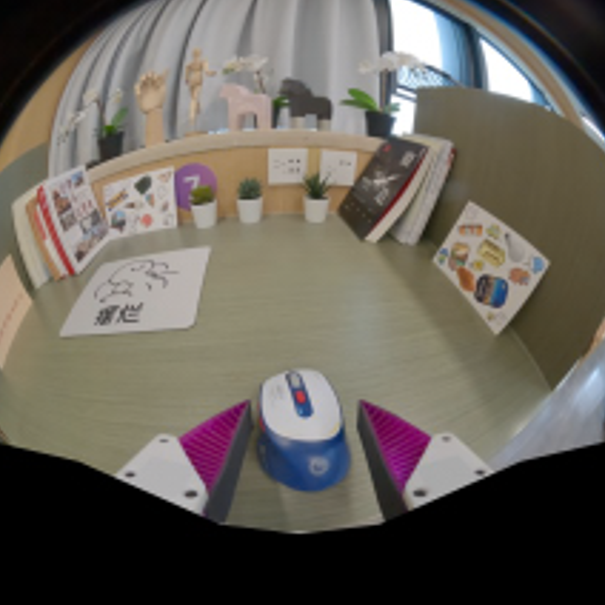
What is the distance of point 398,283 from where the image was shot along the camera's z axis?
37.2 cm

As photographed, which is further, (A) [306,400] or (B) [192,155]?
(B) [192,155]

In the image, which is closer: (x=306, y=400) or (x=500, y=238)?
(x=306, y=400)

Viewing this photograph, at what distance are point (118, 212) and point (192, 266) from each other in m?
0.33

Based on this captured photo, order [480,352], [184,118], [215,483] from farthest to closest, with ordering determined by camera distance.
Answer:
[184,118]
[480,352]
[215,483]

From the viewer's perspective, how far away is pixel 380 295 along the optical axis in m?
0.35

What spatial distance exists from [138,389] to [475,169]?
1.993 ft

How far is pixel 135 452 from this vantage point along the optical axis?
0.510ft

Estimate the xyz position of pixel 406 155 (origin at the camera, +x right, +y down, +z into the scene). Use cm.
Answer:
(20.9, -29.6, 40.5)

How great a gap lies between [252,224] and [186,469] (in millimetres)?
514

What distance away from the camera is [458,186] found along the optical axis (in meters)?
0.38

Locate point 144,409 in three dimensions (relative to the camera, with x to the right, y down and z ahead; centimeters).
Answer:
(-15.6, 10.5, 19.2)

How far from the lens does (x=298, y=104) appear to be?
1.548 ft

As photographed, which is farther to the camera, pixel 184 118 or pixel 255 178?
pixel 184 118

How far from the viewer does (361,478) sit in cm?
16.2

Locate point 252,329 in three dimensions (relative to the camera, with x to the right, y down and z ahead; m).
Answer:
(-0.058, 0.031, 0.286)

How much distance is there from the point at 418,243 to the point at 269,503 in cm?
53.2

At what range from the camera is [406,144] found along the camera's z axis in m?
0.41

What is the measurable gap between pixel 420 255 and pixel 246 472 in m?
0.47

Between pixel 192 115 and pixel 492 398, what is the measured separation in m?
0.83

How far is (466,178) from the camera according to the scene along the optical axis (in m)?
0.35

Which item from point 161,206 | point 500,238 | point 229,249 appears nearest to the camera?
point 500,238

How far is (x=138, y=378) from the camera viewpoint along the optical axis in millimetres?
219
